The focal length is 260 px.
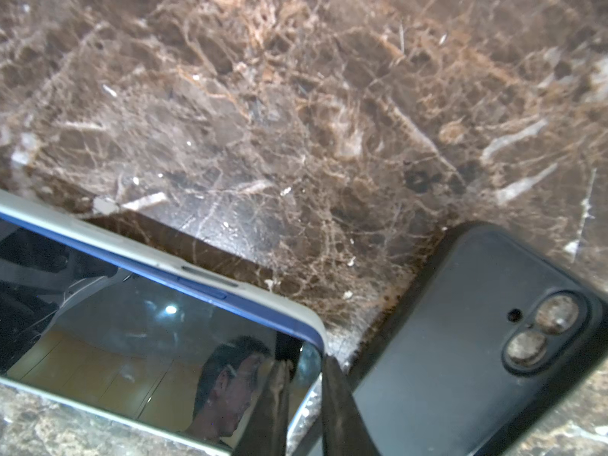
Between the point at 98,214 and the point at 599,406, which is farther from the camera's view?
the point at 599,406

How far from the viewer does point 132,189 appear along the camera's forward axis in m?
0.10

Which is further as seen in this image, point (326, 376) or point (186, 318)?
point (186, 318)

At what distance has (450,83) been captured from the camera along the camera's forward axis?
3.37 inches

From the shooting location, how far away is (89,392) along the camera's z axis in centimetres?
10.9

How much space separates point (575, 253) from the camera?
100 mm

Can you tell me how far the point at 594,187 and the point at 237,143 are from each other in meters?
0.13

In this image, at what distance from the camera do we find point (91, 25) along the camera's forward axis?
8.2 centimetres

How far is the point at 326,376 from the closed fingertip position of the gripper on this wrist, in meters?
0.02

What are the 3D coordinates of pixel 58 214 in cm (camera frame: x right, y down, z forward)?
(-8.9, -0.4, 9.3)

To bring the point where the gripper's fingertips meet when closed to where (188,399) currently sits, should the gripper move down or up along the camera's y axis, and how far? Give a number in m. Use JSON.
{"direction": "down", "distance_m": 0.021}

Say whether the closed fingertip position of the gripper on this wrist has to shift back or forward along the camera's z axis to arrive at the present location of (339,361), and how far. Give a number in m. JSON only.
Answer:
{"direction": "forward", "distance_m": 0.018}

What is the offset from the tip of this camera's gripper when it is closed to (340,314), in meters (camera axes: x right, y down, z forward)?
(0.016, -0.016, 0.012)

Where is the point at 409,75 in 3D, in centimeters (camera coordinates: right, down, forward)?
(3.6, -4.8, 8.5)

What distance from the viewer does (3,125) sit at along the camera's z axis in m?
0.09

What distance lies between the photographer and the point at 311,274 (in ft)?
0.34

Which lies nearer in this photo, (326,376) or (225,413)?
(326,376)

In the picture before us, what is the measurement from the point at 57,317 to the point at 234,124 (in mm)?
99

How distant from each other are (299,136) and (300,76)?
0.02 m

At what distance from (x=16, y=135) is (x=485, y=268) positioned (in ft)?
0.58

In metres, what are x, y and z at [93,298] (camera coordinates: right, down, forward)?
(-0.081, 0.025, 0.099)

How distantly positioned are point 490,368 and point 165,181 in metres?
0.15

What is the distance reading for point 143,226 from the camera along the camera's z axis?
0.324ft

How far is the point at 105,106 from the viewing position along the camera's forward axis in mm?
88

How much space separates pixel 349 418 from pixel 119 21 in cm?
13.0
